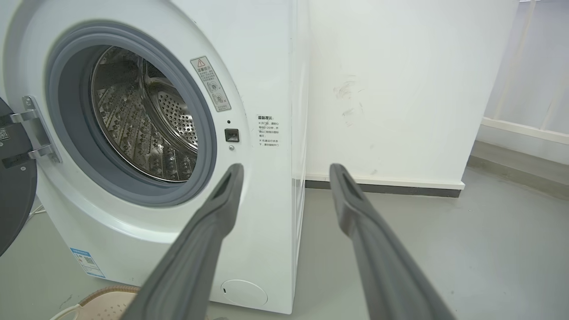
<question>What's the range from the camera to point (235,76)?</question>
<answer>29.5 cm.</answer>
<question>Could you work out the distance between point (117,66) and point (273,185)?</question>
<answer>61.5 cm.</answer>
<question>What's the range from the camera to point (235,157)?</question>
<answer>37.3 cm.</answer>
<question>Depth to point (474,212), please.</question>
<answer>87.6 cm.</answer>
<question>How far does the camera sit from point (254,166)?</question>
<answer>35.4 cm.</answer>
<question>What's the camera's distance to point (117,66)?</question>
<answer>62.2 cm.</answer>
<question>is the camera less than 20 cm away from point (273,185)
True or false?</question>
<answer>False.</answer>
